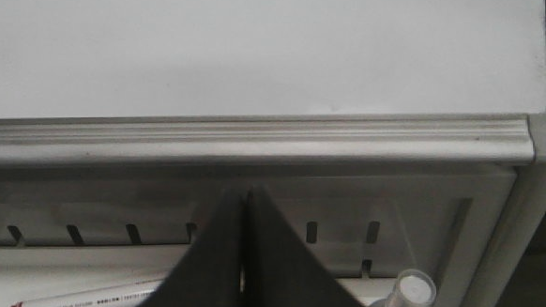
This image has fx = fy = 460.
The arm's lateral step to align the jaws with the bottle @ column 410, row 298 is 8 centimeters to the right.
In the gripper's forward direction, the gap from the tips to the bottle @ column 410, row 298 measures 8 centimeters.
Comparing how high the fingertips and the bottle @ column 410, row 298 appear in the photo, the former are higher.
